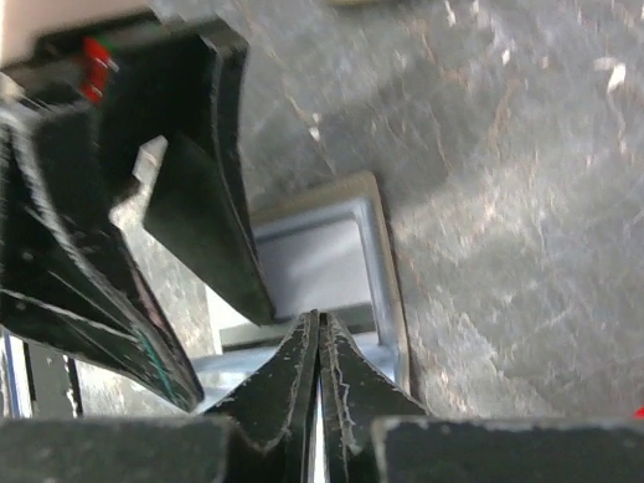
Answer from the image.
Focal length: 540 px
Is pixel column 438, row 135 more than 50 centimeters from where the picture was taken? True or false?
false
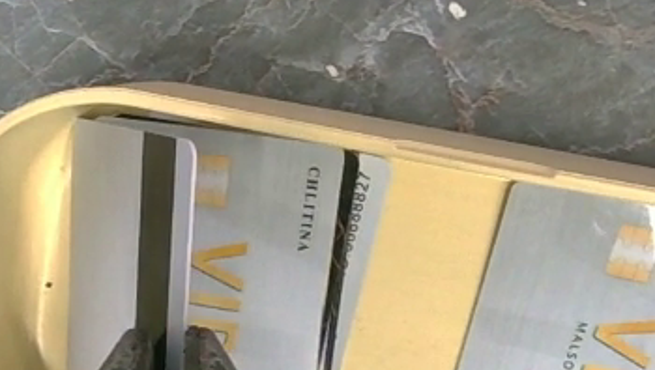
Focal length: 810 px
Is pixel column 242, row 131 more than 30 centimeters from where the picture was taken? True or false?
false
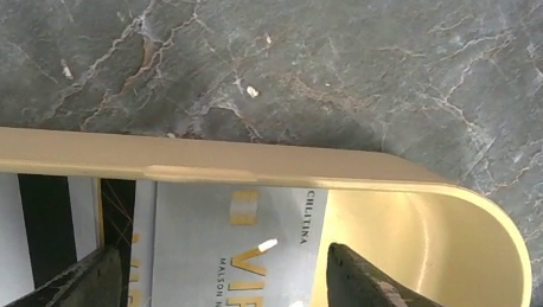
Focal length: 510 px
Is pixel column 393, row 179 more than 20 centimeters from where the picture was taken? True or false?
false
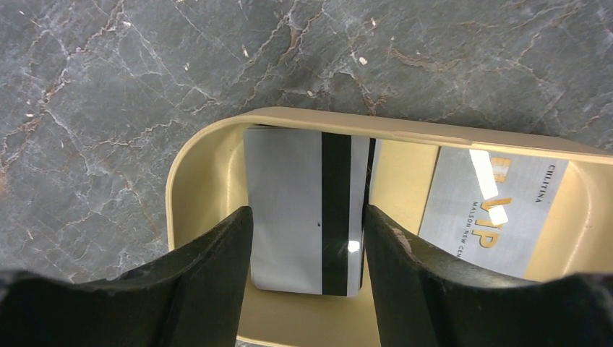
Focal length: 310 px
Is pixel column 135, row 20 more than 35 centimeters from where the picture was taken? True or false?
false
